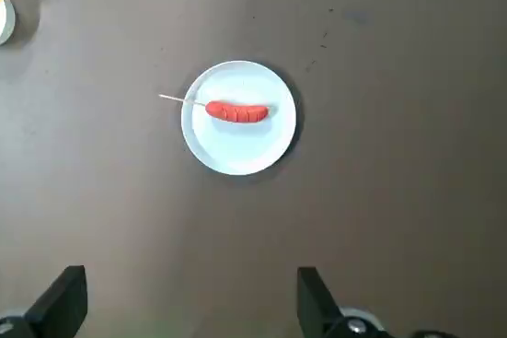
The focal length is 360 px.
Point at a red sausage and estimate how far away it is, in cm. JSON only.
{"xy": [229, 111], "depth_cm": 55.9}
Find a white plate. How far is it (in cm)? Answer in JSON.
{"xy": [232, 148], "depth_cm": 59.6}
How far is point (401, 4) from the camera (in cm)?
55.0
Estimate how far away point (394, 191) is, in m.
0.598
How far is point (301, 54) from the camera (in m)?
0.569
